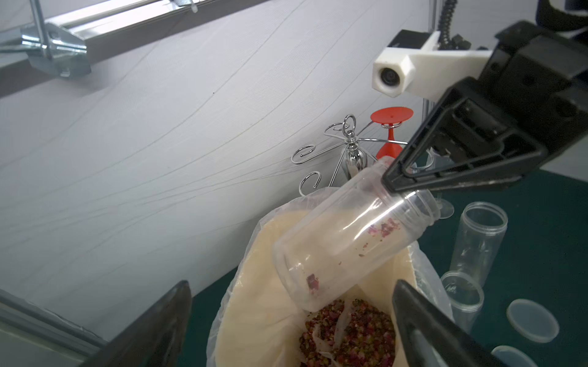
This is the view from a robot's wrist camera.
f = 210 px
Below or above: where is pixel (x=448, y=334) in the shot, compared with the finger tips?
below
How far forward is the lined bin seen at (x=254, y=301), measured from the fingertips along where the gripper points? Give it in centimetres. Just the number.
11.2
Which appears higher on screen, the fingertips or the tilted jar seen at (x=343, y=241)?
the tilted jar seen at (x=343, y=241)
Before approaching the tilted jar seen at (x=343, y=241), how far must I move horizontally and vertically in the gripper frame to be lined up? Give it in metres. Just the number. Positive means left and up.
(-0.041, -0.027)
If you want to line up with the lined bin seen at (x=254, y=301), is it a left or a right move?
left
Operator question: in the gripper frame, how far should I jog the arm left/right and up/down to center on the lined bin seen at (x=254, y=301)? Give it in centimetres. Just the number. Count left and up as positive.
(4.9, -17.3)
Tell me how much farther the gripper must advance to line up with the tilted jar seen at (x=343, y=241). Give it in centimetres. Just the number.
6.1
